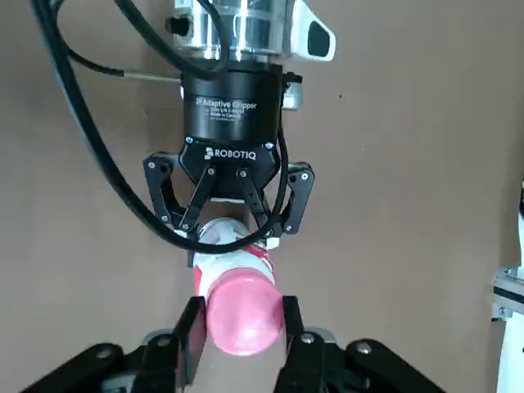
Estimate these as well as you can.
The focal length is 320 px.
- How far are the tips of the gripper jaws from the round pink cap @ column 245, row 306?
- 4 mm.
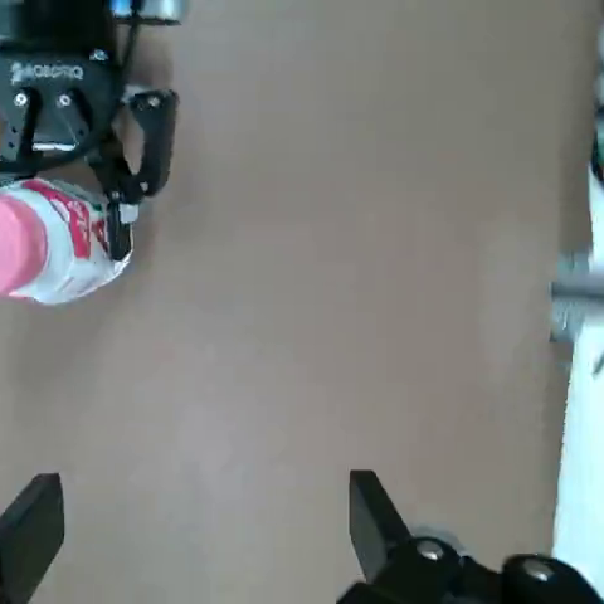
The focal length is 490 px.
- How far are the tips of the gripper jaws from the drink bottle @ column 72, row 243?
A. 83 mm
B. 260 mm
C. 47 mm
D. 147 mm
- D
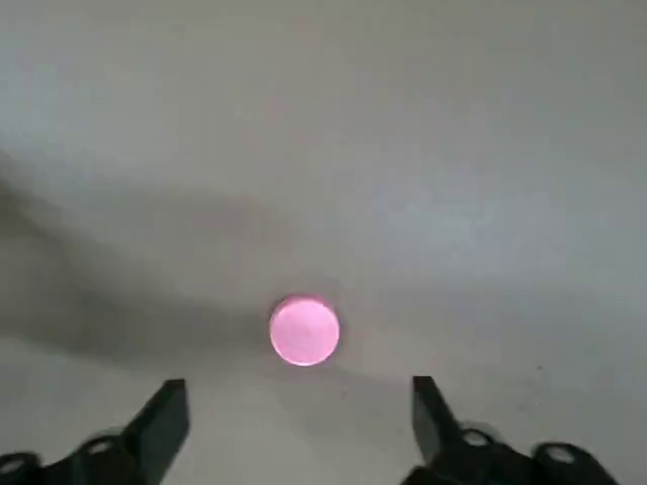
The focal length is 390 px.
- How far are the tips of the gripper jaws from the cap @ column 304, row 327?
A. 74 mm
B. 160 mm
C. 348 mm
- A
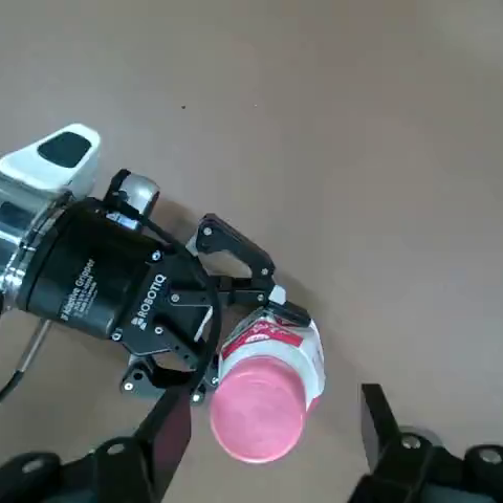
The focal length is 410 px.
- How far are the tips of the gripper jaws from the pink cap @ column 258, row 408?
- 15 mm.
